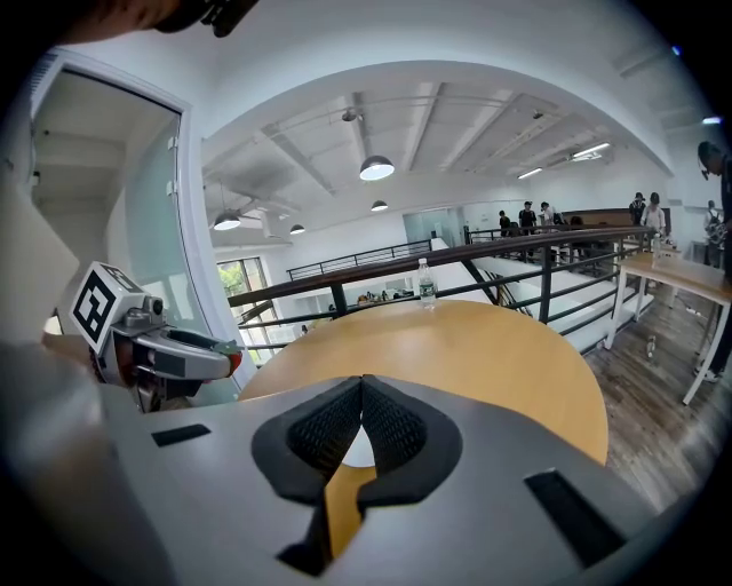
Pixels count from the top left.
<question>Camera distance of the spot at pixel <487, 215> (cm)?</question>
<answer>541.0 centimeters</answer>
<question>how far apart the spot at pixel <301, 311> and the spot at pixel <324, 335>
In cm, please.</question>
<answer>550.1 centimeters</answer>
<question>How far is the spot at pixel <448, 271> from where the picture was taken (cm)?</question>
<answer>417.0 centimeters</answer>
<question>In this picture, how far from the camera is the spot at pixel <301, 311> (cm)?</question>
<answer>578.4 centimeters</answer>
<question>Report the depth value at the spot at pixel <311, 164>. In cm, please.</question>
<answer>366.2 centimeters</answer>
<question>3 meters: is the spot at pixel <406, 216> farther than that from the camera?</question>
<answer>Yes</answer>
